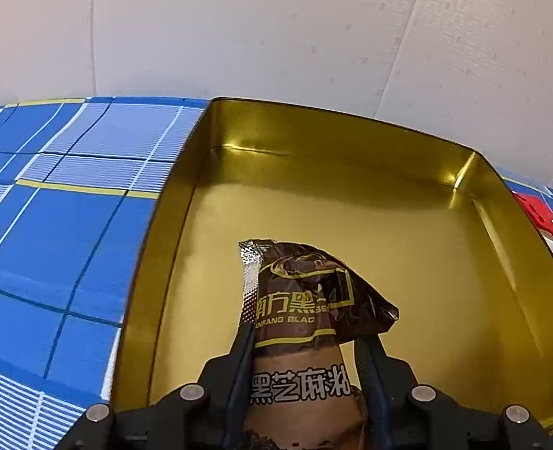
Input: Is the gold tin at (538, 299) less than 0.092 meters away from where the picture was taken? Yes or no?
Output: no
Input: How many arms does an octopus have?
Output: Eight arms
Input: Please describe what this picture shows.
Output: A black gripper is around a brown packet with Chinese writing in a shiny gold-coloured tray, which sits on a blue checked cloth in front of a pale wall.
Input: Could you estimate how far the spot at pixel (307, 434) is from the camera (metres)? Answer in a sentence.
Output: The spot at pixel (307, 434) has a depth from the camera of 0.079 meters.
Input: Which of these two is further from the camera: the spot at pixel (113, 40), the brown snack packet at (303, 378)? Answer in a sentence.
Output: From the camera's viewpoint, the farther of the spot at pixel (113, 40) and the brown snack packet at (303, 378) is the spot at pixel (113, 40).
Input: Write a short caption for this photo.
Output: A gripper reaches for a brown packet in a gold-coloured tray.
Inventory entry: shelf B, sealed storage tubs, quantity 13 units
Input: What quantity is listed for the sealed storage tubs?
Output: 13 units
